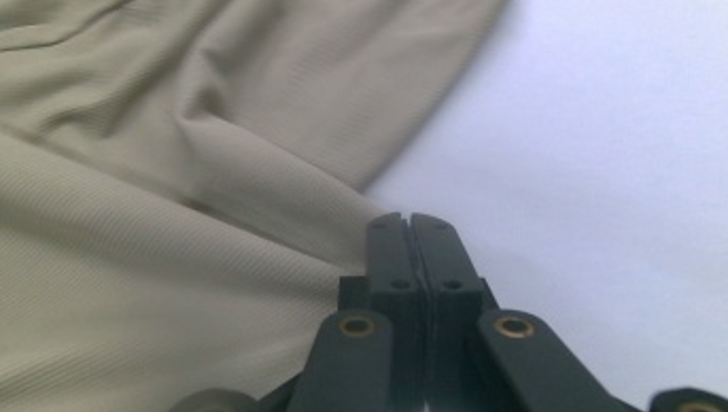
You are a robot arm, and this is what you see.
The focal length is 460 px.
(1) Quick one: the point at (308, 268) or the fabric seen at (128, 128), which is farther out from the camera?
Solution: The fabric seen at (128, 128).
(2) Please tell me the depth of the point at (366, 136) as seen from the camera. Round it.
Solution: 16 centimetres.
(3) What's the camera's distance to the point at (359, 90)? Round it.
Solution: 17 centimetres.
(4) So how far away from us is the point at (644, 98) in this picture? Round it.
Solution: 19 centimetres.
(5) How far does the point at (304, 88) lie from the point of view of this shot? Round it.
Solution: 17 centimetres.
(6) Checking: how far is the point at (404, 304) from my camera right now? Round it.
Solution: 8 centimetres.
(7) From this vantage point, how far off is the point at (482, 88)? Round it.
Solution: 19 centimetres.
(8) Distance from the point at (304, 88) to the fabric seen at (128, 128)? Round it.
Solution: 6 centimetres.
